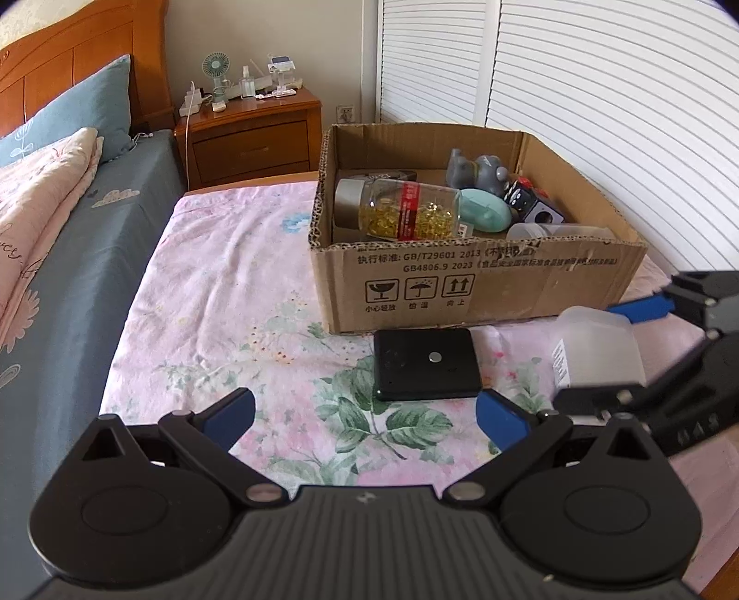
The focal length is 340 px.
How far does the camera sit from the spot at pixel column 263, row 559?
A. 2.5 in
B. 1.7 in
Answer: B. 1.7 in
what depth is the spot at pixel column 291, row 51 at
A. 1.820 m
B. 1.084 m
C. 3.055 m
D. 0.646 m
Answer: B. 1.084 m
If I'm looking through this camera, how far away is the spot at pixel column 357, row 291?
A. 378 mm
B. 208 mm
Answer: B. 208 mm
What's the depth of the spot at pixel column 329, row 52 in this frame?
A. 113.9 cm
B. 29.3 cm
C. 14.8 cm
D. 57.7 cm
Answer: A. 113.9 cm
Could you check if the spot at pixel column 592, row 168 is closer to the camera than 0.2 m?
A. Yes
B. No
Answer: B. No
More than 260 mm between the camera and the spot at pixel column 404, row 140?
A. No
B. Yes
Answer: B. Yes
